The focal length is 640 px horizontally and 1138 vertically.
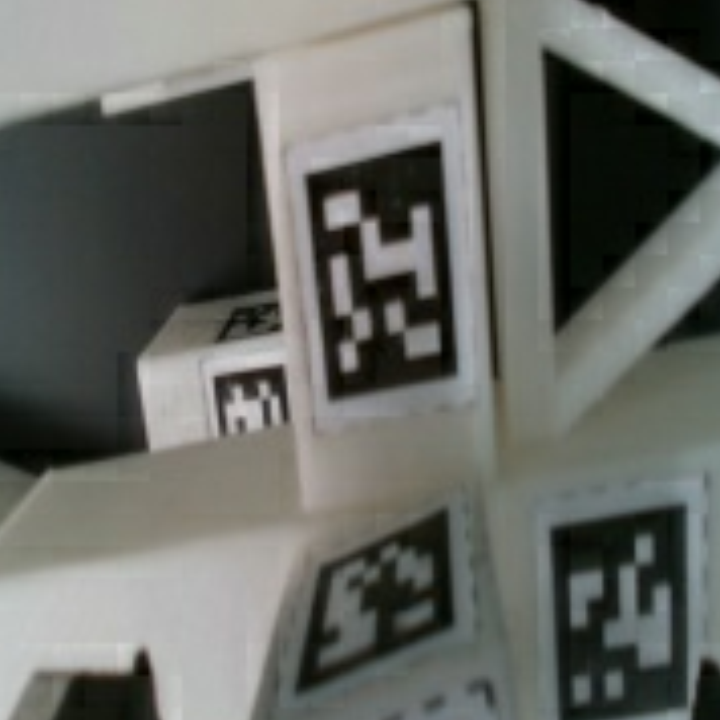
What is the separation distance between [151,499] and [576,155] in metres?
0.127

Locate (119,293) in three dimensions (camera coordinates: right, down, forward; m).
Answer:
(-0.075, -0.012, 0.203)

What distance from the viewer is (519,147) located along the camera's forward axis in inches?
3.85

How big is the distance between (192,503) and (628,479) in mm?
74

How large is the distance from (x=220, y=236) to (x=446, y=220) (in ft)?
0.389

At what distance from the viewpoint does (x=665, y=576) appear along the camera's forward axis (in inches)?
3.85

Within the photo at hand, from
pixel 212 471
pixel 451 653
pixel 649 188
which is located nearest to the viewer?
pixel 451 653

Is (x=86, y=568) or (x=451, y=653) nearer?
(x=451, y=653)

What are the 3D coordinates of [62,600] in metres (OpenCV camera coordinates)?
(-0.051, 0.023, 0.111)

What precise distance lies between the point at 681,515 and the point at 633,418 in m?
0.011

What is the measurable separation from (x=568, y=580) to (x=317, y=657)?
43mm

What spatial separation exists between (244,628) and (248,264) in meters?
0.101

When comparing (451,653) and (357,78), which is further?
(357,78)

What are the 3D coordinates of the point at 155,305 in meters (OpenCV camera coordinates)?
(-0.064, -0.010, 0.202)

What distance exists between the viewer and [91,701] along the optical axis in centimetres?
7.6

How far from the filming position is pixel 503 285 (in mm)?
101

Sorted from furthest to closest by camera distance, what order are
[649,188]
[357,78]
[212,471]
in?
[649,188] → [212,471] → [357,78]

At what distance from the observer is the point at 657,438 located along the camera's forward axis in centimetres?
9.8

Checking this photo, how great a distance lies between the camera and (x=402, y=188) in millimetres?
93

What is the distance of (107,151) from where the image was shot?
0.198 m

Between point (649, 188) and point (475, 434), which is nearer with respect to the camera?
point (475, 434)

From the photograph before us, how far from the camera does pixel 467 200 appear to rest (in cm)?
9.2

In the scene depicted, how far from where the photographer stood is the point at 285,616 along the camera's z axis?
0.090 meters
